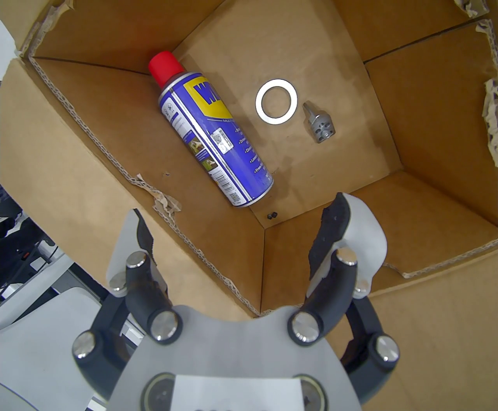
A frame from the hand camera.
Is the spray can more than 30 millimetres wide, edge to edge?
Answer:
yes
